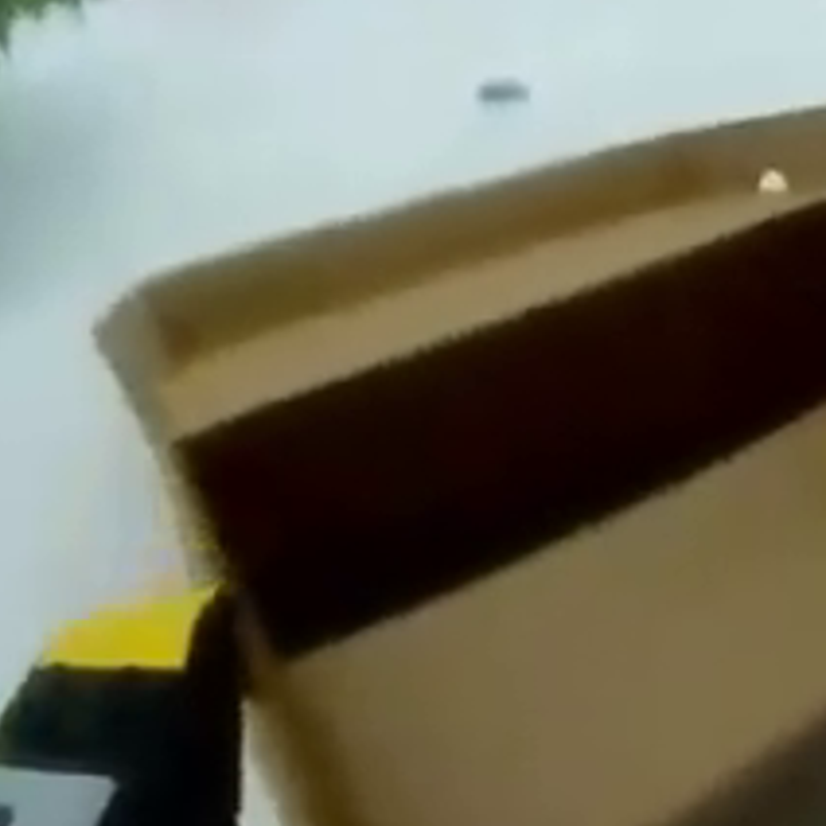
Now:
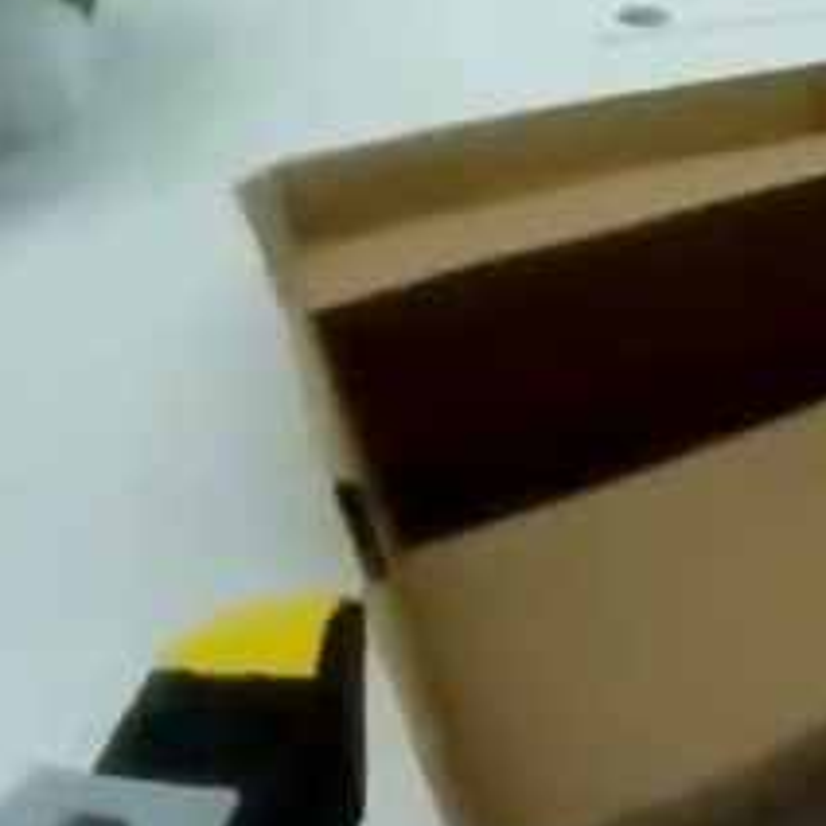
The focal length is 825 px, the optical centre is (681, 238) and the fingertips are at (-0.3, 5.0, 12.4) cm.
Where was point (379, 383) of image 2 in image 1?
[249, 503]
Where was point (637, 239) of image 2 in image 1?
[499, 335]
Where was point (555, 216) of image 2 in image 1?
[416, 317]
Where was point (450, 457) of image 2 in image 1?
[322, 568]
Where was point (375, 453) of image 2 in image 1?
[248, 573]
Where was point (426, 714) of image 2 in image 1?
[309, 818]
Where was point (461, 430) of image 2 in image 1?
[333, 540]
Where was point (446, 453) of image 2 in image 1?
[318, 565]
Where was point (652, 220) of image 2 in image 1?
[515, 313]
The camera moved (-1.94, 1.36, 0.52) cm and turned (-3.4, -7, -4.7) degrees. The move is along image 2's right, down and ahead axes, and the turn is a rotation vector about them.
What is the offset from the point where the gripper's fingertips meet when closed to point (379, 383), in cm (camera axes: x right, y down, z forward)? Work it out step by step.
In image 1: (249, 503)
Lens distortion: too large to triangulate
Depth ≈ 22.8 cm
Right of the camera ≈ -8.8 cm
Down from the camera ≈ 4.3 cm
From the fingertips = (right, down, depth) - fingertips = (-8.8, 4.3, 22.8) - (-0.3, 5.0, 12.4) = (-8.5, -0.7, 10.4) cm
Would the fingertips close on that exact spot? no
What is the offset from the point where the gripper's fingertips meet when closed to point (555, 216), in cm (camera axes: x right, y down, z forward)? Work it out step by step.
In image 1: (416, 317)
Lens distortion: too large to triangulate
Depth ≈ 37.1 cm
Right of the camera = (x - centre x) · depth / focal length = (555 - 681) · 37.1 / 825 = -5.7 cm
Down from the camera = (y - centre y) · depth / focal length = (216 - 238) · 37.1 / 825 = -1.0 cm
From the fingertips = (right, down, depth) - fingertips = (-5.7, -1.0, 37.1) - (-0.3, 5.0, 12.4) = (-5.4, -6.0, 24.7) cm
Would the fingertips close on that exact spot? no
